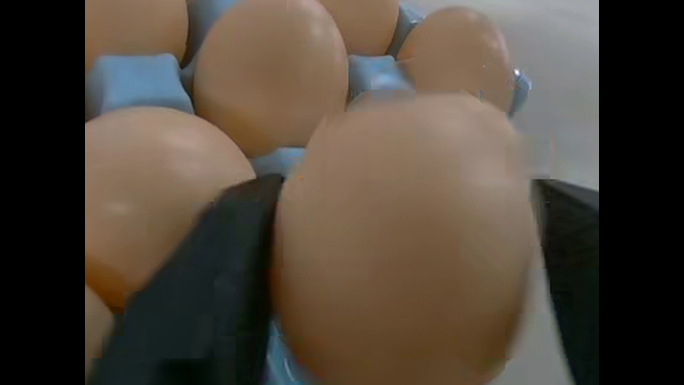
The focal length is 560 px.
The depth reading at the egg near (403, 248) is 0.073 metres.
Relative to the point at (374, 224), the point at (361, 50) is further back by 0.095 metres.
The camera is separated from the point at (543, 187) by 0.090 metres.
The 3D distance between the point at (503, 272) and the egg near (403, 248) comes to 0.015 metres.
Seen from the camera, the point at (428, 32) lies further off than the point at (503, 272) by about 0.092 metres.
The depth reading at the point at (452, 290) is 0.074 metres.
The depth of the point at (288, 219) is 0.082 metres.
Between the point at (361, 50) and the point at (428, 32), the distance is 0.022 metres.
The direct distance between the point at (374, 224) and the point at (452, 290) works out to 0.014 metres.
